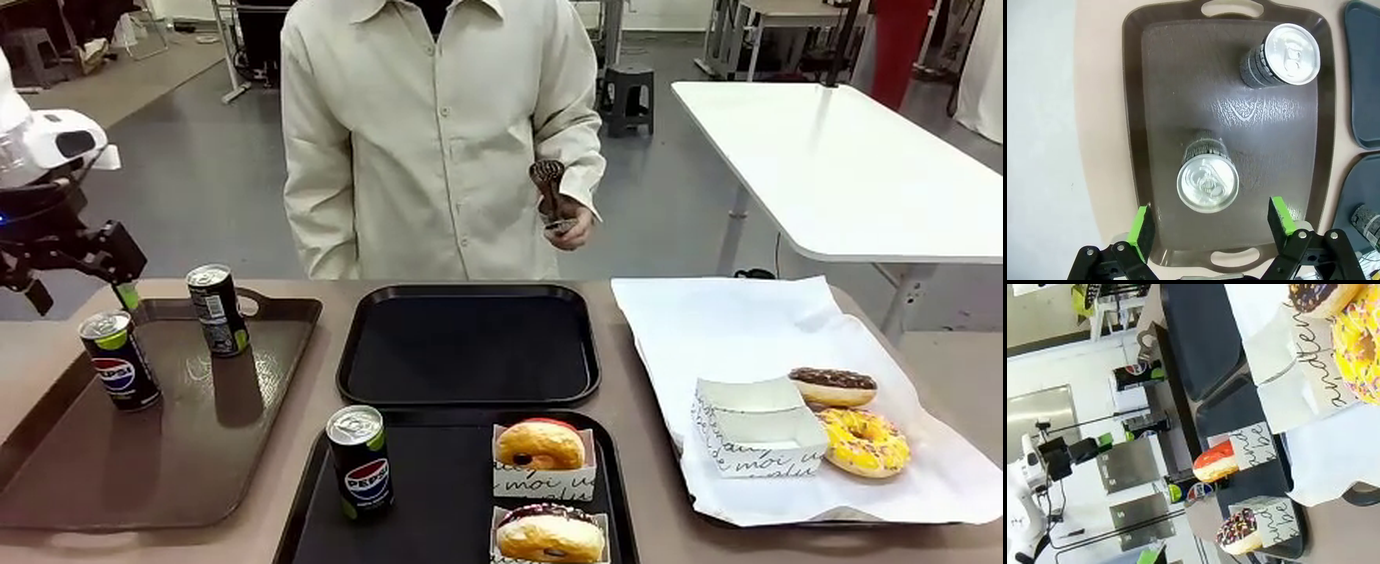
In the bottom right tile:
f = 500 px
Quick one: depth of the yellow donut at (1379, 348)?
33.1 centimetres
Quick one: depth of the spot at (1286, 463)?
60.9 centimetres
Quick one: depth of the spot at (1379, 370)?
33.0 centimetres
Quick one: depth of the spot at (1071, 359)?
354.2 centimetres
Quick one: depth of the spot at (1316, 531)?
62.1 centimetres
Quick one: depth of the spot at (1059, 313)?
352.0 centimetres
